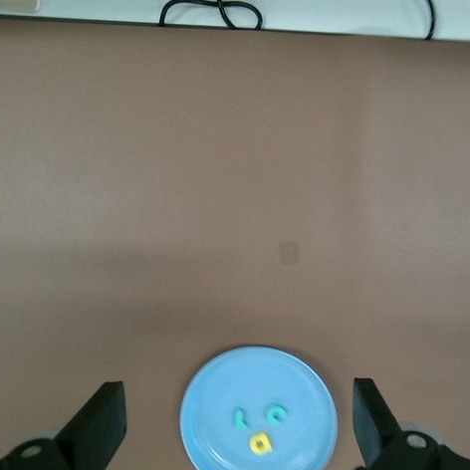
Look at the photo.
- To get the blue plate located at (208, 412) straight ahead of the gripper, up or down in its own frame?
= down
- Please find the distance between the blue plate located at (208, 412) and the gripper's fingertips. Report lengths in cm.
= 38.4
